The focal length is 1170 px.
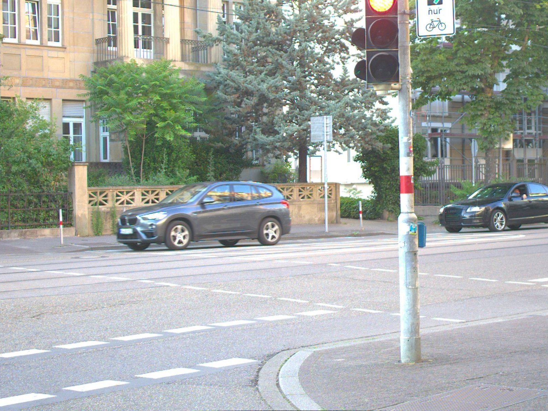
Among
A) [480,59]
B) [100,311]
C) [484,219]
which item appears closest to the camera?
[100,311]

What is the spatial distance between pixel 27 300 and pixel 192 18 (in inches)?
1148

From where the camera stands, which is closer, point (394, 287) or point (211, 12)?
point (394, 287)

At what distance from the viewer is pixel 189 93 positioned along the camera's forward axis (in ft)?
118

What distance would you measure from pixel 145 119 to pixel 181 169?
7.39 ft

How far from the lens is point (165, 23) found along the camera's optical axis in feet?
140

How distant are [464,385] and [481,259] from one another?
45.1 feet

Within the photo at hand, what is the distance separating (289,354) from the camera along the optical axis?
10.9m

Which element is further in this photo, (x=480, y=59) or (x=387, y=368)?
(x=480, y=59)

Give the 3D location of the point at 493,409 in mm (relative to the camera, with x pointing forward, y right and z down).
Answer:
(7762, 1454, 1345)

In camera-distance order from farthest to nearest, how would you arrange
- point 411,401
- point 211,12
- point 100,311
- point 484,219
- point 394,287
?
point 211,12
point 484,219
point 394,287
point 100,311
point 411,401

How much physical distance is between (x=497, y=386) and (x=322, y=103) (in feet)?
98.6

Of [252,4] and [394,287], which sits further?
[252,4]

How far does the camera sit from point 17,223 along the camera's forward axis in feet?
106

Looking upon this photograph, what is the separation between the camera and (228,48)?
139ft

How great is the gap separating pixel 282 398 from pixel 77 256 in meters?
16.8

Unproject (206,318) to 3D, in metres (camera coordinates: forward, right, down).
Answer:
(13.45, -0.78, 1.29)

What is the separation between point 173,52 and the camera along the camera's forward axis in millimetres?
42928

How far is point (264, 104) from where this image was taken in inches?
1505

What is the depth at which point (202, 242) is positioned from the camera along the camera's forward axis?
26.8 metres

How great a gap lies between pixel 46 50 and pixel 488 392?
32686 millimetres

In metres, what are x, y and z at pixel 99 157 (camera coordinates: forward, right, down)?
(40.65, -6.04, -1.65)

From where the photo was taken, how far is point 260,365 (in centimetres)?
1006
